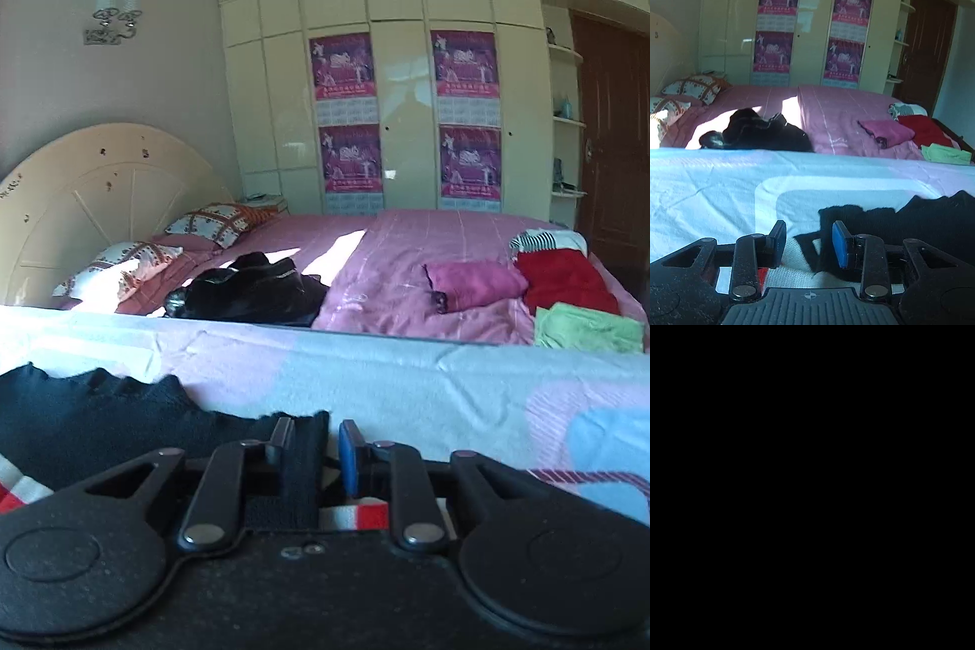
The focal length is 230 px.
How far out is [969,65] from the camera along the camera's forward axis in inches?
94.80

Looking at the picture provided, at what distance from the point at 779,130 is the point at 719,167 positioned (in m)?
0.54

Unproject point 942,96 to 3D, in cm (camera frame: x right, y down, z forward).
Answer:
(207.7, -108.5, 304.8)

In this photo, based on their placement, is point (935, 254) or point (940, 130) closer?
point (935, 254)

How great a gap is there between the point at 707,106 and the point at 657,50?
59.9cm

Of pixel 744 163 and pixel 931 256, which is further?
pixel 744 163

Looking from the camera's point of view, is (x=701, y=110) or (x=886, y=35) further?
(x=886, y=35)

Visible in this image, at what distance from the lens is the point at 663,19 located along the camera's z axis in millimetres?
1073

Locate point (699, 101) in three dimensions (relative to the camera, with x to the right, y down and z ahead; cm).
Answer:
(-72.9, -39.9, 128.8)

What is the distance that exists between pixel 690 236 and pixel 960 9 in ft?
13.02

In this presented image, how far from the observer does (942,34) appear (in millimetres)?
2513

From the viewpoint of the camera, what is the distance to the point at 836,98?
5.104 feet

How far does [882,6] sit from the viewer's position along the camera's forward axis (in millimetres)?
1931

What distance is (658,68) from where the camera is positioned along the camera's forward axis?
3.908ft

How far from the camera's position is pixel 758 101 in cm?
148.0

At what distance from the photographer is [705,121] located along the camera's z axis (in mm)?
1086

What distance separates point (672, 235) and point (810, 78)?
2377mm

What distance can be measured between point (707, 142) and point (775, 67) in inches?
68.02

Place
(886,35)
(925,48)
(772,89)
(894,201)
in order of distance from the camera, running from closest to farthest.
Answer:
(894,201) → (772,89) → (886,35) → (925,48)

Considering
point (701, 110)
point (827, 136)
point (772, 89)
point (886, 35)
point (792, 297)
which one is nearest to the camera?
point (792, 297)

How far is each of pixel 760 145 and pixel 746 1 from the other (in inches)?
76.97

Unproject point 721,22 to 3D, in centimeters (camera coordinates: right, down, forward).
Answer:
(-93.3, -146.2, 186.0)

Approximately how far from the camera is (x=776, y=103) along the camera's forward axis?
148.5 centimetres
